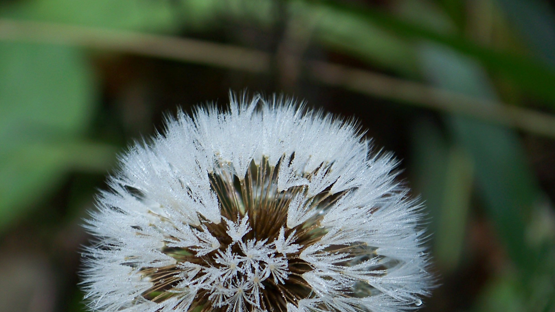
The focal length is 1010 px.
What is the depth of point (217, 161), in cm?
13.3
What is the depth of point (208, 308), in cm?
12.7
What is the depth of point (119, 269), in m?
0.129
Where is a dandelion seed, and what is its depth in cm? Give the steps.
Location: (255, 265)
Edge pixels: (87, 292), (420, 238)
Size in the image = √((420 − 87)² + (292 − 238)²) = 337 px
True size ≈ 4.3 cm
Distance from the camera = focal length × true size ÷ size in the image = 1010 × 4.3 ÷ 337 = 12.9 cm
